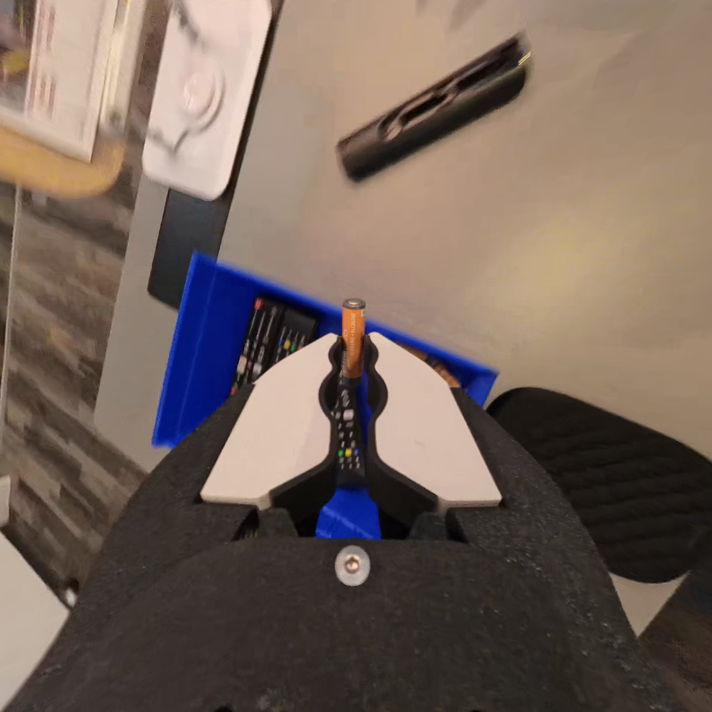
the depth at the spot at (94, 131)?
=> 25.5 centimetres
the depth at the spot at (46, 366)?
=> 191.8 centimetres
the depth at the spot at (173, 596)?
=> 4.5 centimetres
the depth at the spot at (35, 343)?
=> 194.6 centimetres
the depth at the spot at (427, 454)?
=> 7.3 centimetres
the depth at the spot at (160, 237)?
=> 43.9 centimetres
